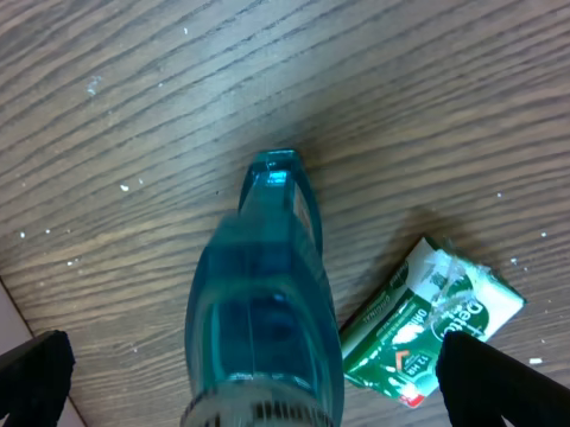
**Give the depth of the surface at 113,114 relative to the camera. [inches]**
about 7.9 inches

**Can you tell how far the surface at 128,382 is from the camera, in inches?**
about 10.1 inches

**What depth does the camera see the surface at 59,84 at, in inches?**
about 7.7 inches

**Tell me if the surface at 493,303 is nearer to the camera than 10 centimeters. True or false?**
false

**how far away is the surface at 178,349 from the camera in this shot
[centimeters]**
about 24.7 centimeters

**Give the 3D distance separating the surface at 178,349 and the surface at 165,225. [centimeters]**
about 8.6 centimeters

